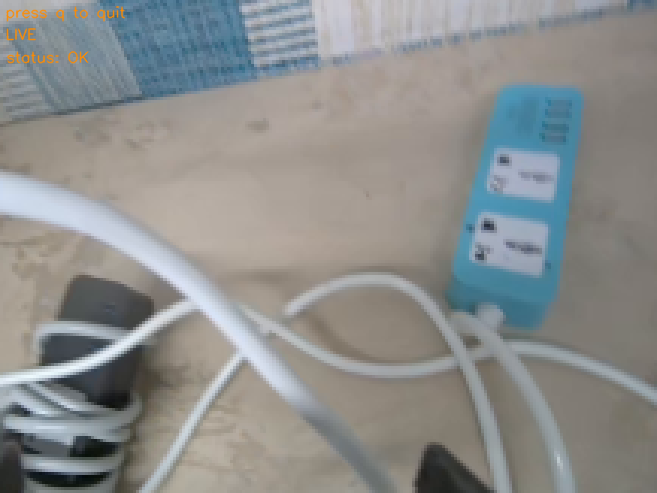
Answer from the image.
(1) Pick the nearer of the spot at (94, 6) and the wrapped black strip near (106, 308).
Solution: wrapped black strip near (106, 308)
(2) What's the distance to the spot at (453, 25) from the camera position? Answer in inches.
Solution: 16.9
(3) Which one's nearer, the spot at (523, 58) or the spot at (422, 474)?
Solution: spot at (422, 474)
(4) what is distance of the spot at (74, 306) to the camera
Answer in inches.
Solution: 9.4
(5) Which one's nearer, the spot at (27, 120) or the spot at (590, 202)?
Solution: spot at (590, 202)
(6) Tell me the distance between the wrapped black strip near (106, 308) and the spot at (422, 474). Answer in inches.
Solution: 8.2
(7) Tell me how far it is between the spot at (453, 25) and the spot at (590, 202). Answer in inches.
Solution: 8.0
